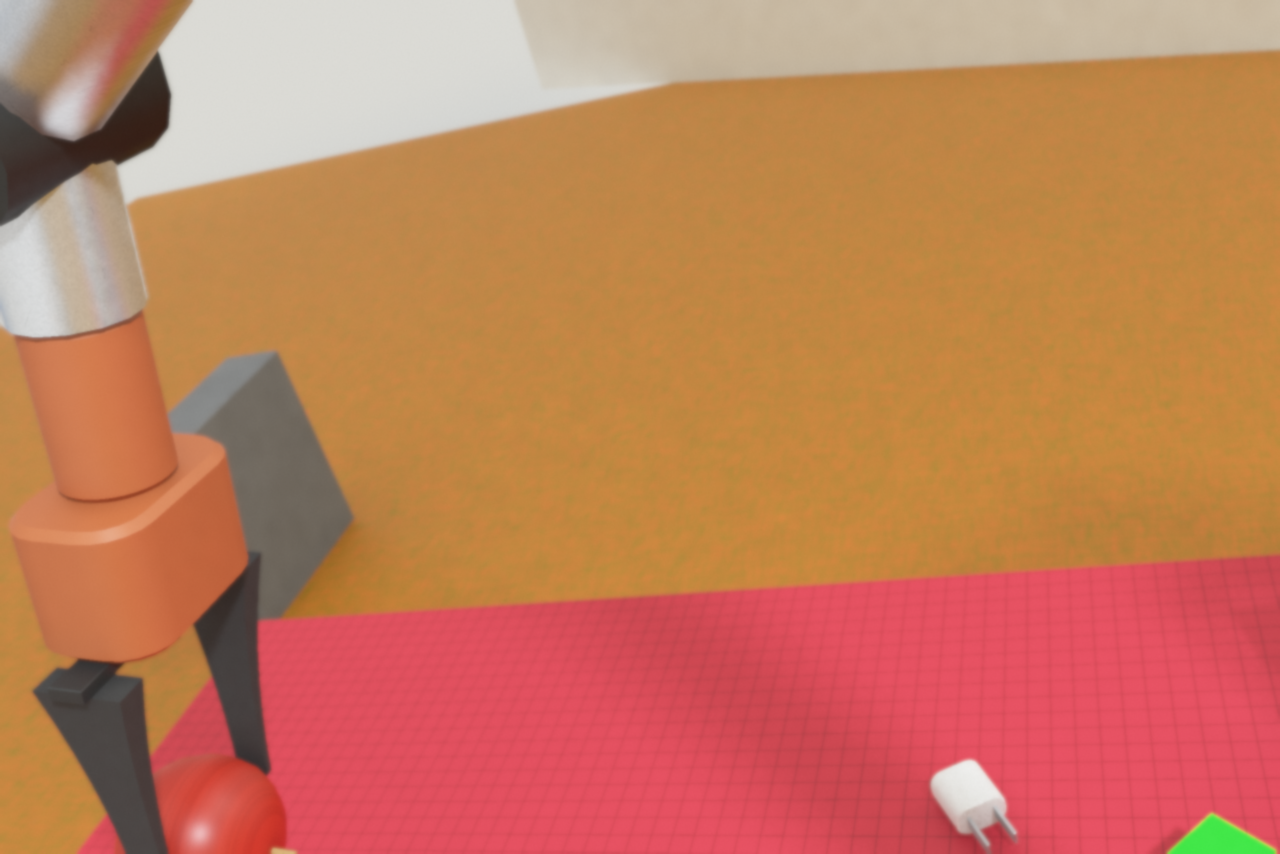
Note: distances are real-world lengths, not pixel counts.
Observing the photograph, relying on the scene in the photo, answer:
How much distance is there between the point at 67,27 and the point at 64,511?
178 millimetres

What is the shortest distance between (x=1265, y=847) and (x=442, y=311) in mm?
3127

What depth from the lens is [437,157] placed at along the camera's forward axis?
16.321 feet

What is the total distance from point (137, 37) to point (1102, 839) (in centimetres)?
47.7

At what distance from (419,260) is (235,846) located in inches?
138.54

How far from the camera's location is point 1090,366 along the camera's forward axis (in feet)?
7.56

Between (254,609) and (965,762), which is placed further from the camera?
(965,762)

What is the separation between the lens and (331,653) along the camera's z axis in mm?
827

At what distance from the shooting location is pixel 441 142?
5171 millimetres

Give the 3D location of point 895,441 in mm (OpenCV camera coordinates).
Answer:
(454, 26, 2268)

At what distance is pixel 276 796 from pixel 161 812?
0.158 feet

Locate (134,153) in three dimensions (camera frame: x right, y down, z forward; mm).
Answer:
(-166, -90, 418)

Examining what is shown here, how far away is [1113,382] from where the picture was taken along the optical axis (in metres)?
2.24

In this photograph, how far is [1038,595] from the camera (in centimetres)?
68.6

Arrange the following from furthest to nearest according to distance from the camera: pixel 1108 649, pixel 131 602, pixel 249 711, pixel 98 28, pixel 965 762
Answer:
pixel 1108 649 → pixel 965 762 → pixel 249 711 → pixel 131 602 → pixel 98 28

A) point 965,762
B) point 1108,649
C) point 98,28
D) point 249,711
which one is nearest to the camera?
point 98,28

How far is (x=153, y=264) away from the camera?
4769 mm

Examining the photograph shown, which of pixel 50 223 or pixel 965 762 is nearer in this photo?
pixel 50 223

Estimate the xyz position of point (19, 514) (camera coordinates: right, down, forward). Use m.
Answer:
(-0.211, 0.030, 0.435)

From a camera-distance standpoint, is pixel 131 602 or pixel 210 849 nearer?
pixel 131 602

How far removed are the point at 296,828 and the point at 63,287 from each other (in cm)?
38.9

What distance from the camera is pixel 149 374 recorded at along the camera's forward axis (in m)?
0.43

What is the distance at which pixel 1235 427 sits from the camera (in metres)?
2.02
